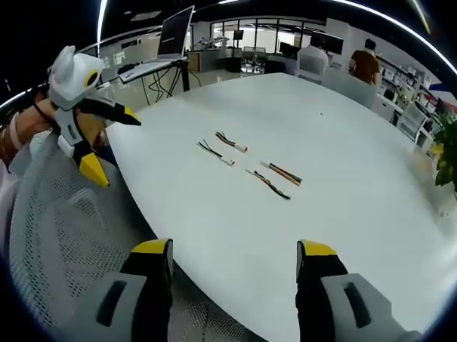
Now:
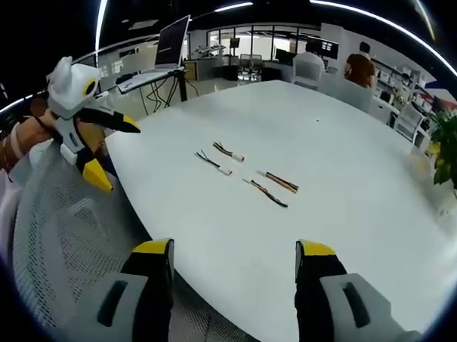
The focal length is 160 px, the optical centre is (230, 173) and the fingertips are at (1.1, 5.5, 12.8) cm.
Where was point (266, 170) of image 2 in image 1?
[269, 161]
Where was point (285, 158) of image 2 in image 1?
[289, 151]
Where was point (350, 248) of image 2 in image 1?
[350, 244]
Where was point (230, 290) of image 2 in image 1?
[231, 283]
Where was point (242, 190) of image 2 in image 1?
[244, 181]
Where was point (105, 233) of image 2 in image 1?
[104, 224]
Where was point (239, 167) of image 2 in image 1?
[242, 158]
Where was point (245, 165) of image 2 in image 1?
[248, 156]
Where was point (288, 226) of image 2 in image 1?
[291, 220]
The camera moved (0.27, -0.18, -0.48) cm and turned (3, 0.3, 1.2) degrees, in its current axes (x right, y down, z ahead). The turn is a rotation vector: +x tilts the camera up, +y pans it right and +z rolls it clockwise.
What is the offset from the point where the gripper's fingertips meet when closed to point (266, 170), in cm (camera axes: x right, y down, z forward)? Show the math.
Same point in image 1: (269, 161)
Lens distortion: small
Corrected for the turn = (269, 161) rotated by (-3, -0.3, -1.2) degrees = (268, 169)
Parallax in x = 268 − 266 = 2 px, too small to triangulate
Depth by eye ≈ 30.7 cm
Right of the camera ≈ 7.1 cm
Down from the camera ≈ -0.5 cm
Offset = (right, down, depth) − fingertips = (7.1, -0.5, 30.7) − (1.1, 5.5, 12.8) = (6.0, -6.0, 17.9) cm
Would the fingertips close on that exact spot? no
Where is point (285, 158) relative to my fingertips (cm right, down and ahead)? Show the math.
Same point in image 1: (289, 151)
Lens distortion: small
Corrected for the turn = (289, 151) rotated by (-3, -0.3, -1.2) degrees = (287, 158)
Parallax in x = 287 − 285 = 2 px, too small to triangulate
Depth by eye ≈ 33.5 cm
Right of the camera ≈ 12.1 cm
Down from the camera ≈ -3.1 cm
Offset = (right, down, depth) − fingertips = (12.1, -3.1, 33.5) − (1.1, 5.5, 12.8) = (11.0, -8.6, 20.7) cm
Would the fingertips close on that exact spot? no
